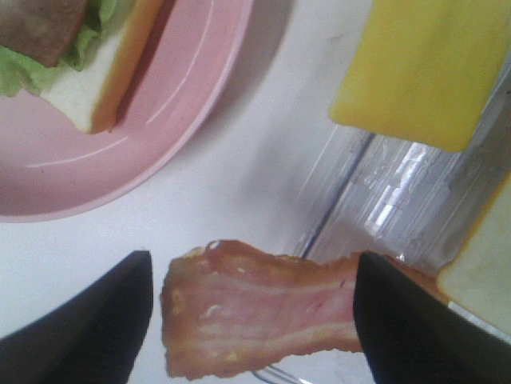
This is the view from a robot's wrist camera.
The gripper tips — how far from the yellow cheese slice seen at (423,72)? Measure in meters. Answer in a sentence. The straight-line distance between the gripper tips and the yellow cheese slice seen at (423,72) is 0.079 meters.
